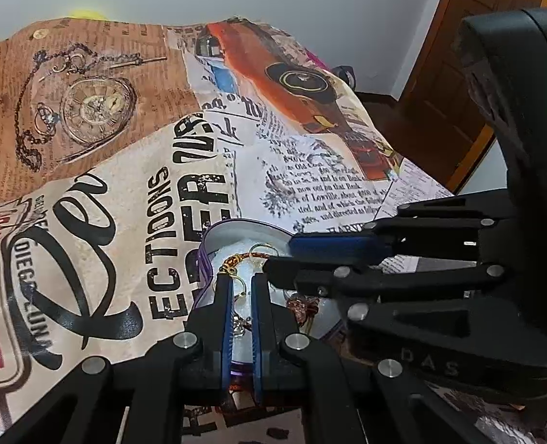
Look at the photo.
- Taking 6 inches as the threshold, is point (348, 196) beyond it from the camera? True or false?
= True
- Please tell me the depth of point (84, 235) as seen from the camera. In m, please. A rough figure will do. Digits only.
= 0.20
